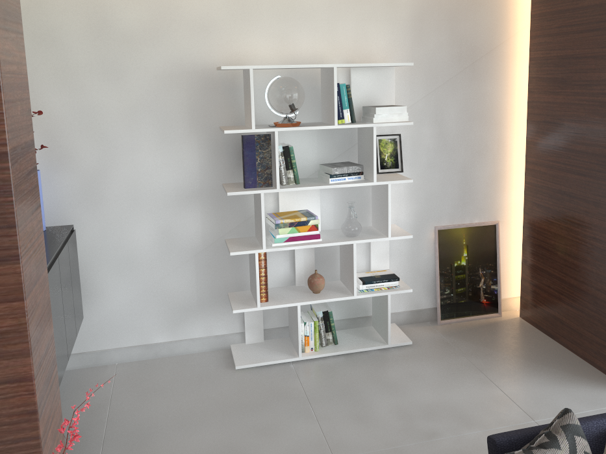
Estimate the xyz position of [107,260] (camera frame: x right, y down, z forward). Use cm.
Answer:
(-119, 20, 355)

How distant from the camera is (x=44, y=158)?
10.9ft

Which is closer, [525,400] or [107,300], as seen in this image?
[525,400]

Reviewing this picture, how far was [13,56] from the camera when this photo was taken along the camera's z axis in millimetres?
578

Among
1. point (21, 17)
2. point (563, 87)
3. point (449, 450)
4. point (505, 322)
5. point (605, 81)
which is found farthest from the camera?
point (505, 322)

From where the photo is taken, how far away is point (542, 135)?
369 centimetres

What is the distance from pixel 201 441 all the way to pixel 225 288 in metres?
1.06

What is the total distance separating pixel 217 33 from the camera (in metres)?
3.36

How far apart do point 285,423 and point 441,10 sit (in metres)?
2.68

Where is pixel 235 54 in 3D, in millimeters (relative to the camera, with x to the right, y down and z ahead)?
(-412, -1047, 3413)

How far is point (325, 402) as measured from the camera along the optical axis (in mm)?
3223

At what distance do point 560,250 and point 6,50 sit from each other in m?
3.67

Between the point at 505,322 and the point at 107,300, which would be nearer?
the point at 107,300

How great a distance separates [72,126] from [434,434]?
8.46 feet

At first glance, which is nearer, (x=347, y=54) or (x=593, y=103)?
(x=593, y=103)

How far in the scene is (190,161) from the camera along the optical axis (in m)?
3.51

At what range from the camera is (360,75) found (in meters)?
3.59

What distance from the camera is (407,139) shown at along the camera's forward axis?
3802mm

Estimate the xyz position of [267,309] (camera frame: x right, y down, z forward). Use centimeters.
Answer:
(-24, 54, 387)

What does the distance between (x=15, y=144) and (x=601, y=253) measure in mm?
3401

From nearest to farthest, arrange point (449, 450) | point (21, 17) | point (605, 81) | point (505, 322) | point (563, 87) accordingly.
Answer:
1. point (21, 17)
2. point (449, 450)
3. point (605, 81)
4. point (563, 87)
5. point (505, 322)

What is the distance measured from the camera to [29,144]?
0.63 meters

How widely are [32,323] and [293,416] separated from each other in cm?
266
